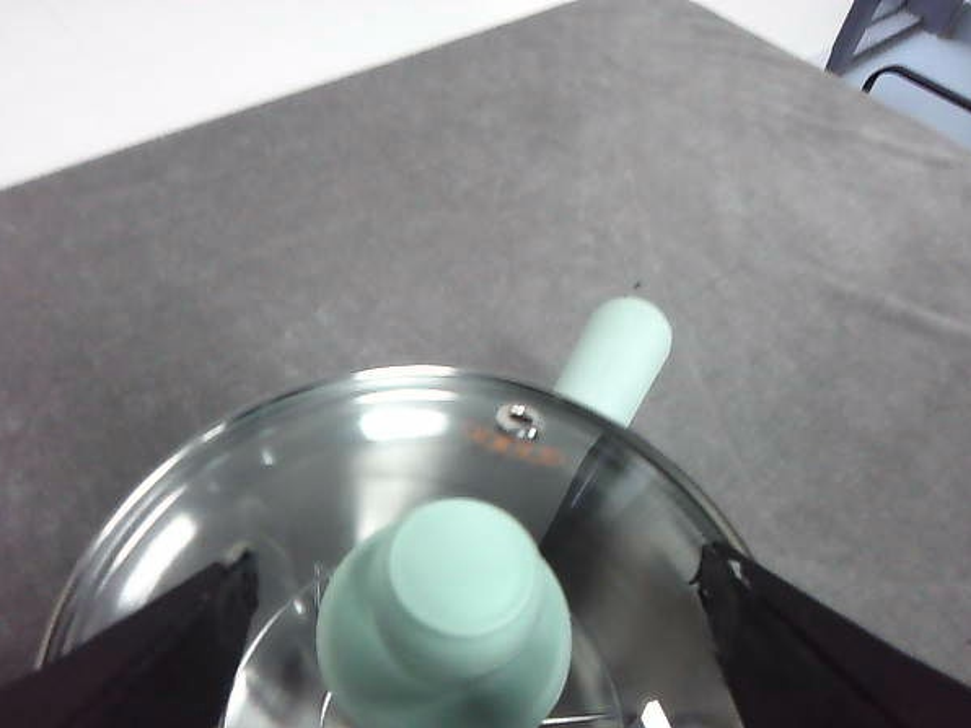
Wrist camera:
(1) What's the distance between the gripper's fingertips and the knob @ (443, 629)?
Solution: Around 1.2 centimetres, I'd say.
